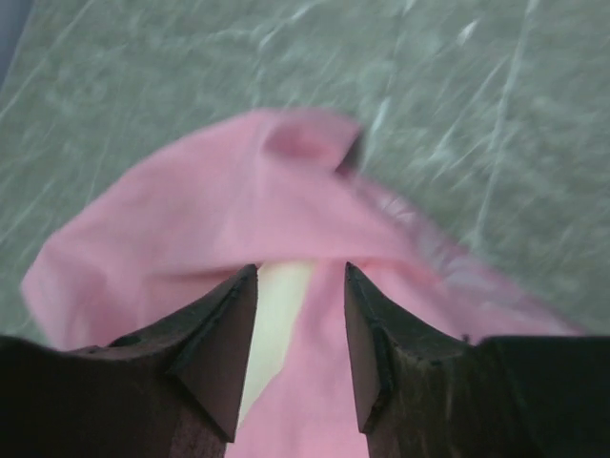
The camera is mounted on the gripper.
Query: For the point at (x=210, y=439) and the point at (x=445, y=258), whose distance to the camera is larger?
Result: The point at (x=445, y=258)
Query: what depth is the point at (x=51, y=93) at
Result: 45.3 centimetres
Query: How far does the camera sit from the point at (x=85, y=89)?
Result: 43.9 centimetres
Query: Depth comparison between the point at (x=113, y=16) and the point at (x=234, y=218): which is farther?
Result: The point at (x=113, y=16)
